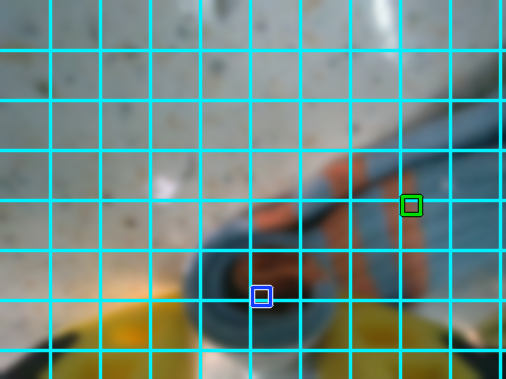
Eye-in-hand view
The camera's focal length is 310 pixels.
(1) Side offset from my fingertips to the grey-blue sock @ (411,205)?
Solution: Right by 1.7 inches
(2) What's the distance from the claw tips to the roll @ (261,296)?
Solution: 0.9 inches
